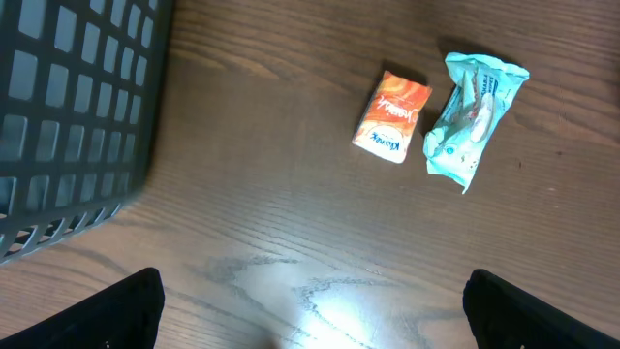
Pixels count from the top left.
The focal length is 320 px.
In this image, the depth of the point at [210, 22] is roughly 33.5 cm.
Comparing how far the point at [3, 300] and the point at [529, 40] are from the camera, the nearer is the point at [529, 40].
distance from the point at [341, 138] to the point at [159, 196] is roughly 20.8 cm
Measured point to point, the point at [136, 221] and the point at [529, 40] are 45.0 cm apart.
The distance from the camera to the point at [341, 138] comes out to 32.4 cm.
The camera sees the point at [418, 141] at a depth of 31.6 cm.
